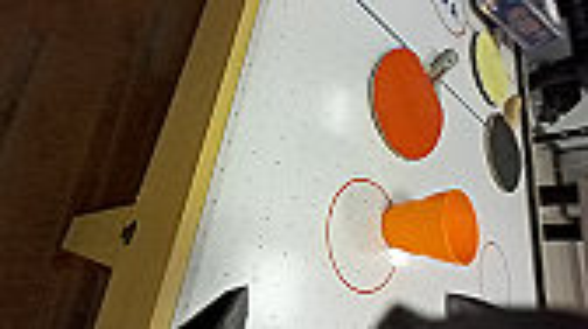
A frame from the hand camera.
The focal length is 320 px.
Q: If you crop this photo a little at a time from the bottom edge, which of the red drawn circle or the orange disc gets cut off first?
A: The red drawn circle.
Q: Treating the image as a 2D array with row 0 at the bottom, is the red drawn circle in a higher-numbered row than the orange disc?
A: No.
